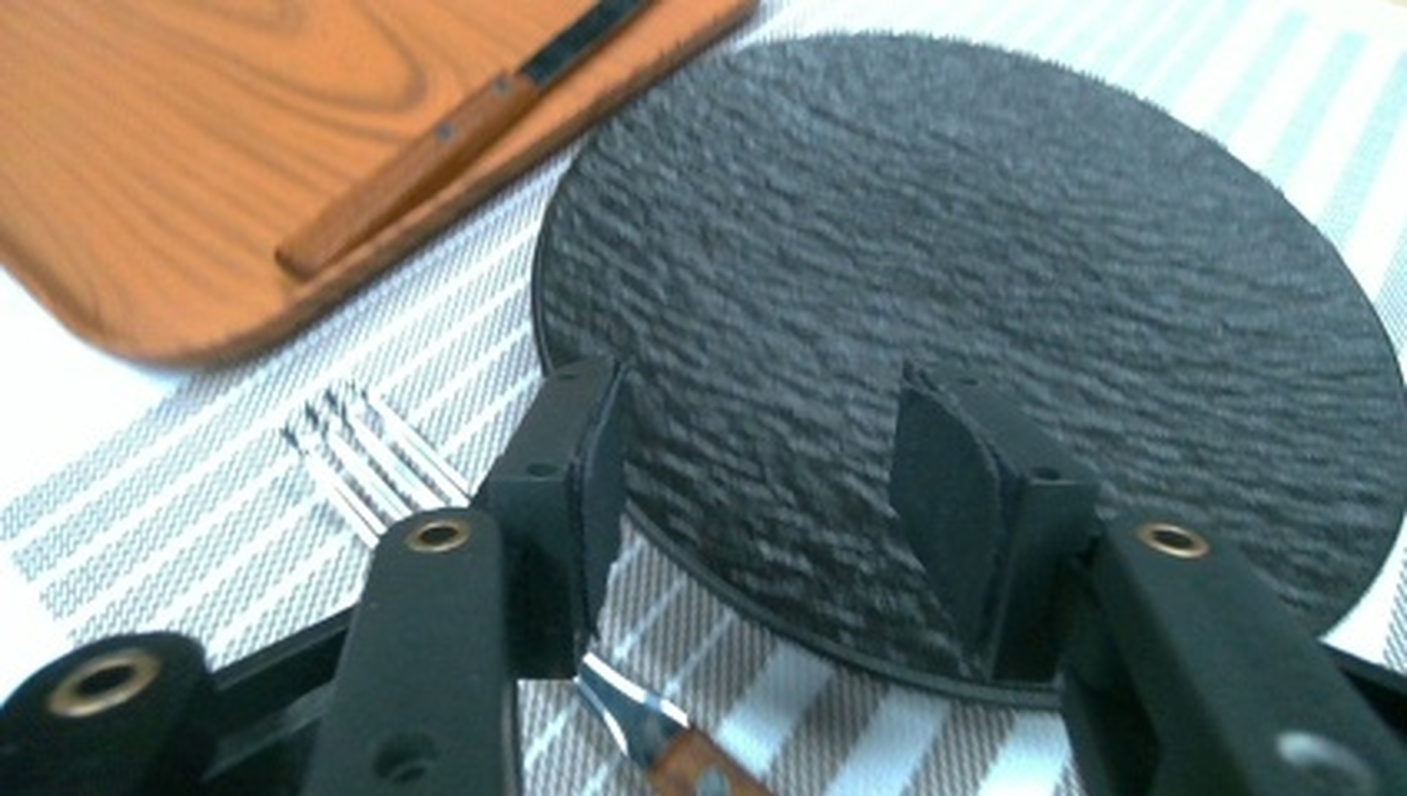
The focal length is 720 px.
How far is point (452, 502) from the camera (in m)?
0.164
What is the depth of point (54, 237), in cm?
19.9
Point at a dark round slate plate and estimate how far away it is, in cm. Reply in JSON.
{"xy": [871, 200], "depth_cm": 21.2}
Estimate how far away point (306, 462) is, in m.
0.168
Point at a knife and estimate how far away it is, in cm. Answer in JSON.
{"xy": [433, 157], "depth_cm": 20.9}
